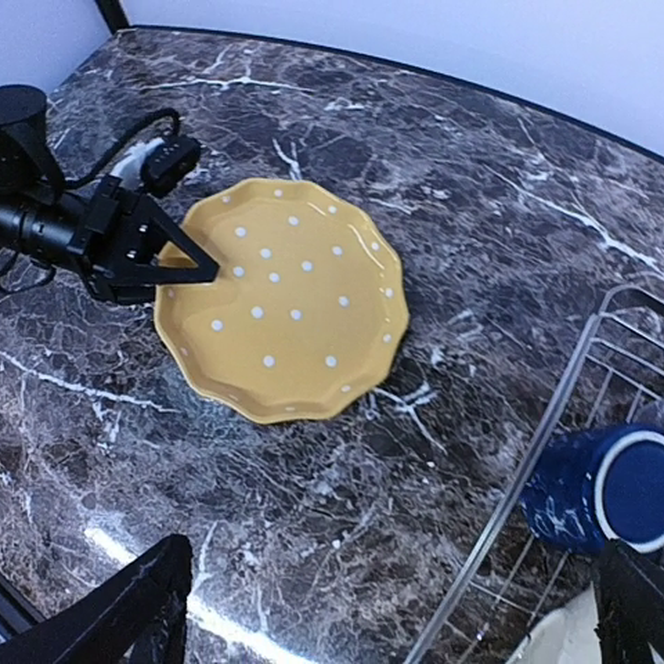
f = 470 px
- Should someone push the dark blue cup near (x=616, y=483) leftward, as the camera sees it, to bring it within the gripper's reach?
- yes
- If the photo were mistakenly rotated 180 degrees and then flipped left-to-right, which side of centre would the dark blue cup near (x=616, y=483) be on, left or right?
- right
